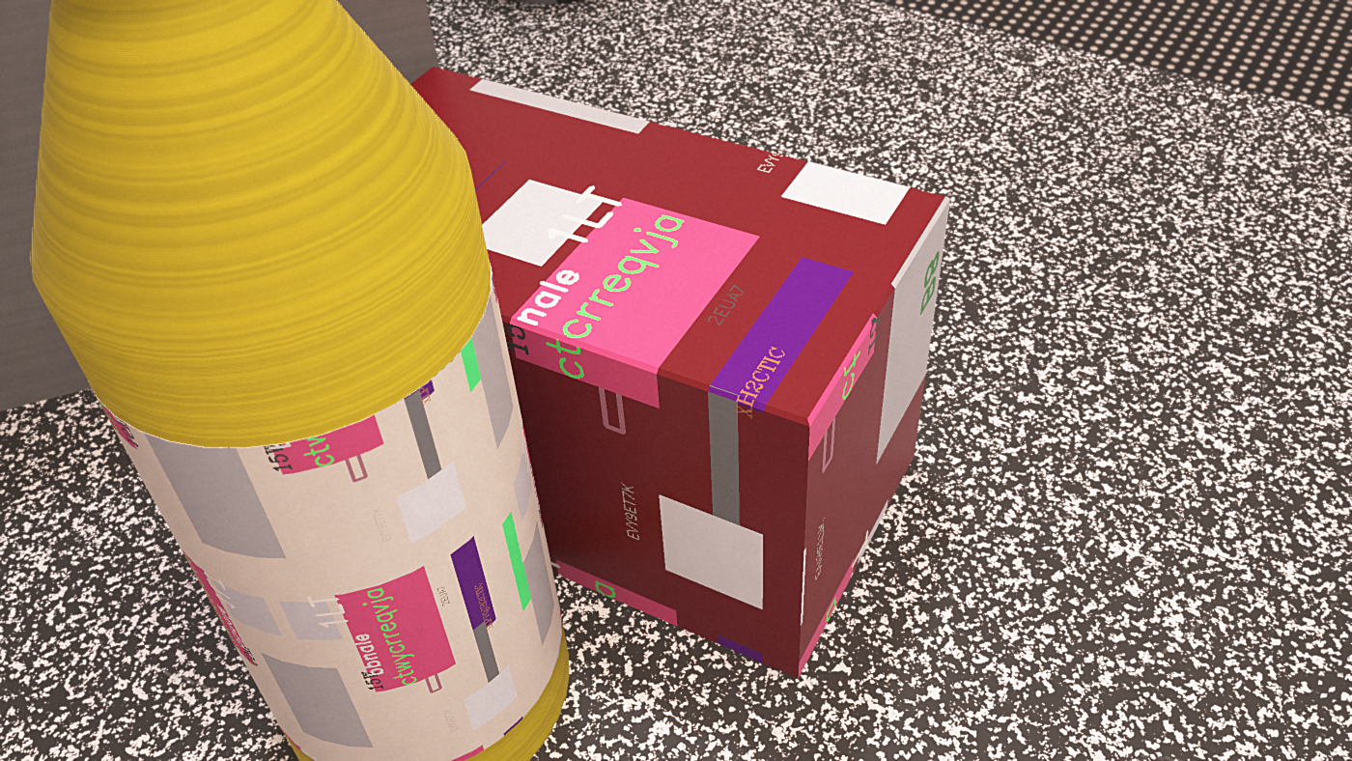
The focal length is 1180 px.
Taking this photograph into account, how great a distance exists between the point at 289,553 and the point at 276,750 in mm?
90

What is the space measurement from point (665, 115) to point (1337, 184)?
213 millimetres

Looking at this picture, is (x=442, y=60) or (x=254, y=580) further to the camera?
(x=442, y=60)

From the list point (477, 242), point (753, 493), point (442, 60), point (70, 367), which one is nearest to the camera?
point (477, 242)

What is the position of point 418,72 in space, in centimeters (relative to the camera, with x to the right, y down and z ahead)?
(-6.4, -7.6, 29.3)

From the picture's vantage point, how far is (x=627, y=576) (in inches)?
9.95

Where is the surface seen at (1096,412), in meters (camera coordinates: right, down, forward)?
(0.106, 0.008, 0.297)

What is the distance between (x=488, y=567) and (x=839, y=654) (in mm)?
91

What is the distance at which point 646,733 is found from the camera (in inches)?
9.42

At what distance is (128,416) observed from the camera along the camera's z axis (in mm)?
157

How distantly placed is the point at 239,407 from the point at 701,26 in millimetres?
336

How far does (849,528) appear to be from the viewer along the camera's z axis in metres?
0.245

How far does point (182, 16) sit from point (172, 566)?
0.179 meters

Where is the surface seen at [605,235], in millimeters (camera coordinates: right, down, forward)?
(-14, -28, 230)

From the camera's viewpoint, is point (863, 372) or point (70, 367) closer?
point (863, 372)

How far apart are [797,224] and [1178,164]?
0.199 meters

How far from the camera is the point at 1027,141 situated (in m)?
0.384

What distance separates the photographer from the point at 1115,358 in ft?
1.017

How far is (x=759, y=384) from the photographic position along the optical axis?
199 mm

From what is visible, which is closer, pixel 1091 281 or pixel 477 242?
pixel 477 242

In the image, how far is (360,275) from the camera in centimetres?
14.6

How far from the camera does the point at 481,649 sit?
204mm

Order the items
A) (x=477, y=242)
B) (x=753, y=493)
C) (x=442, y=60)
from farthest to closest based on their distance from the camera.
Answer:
(x=442, y=60) → (x=753, y=493) → (x=477, y=242)
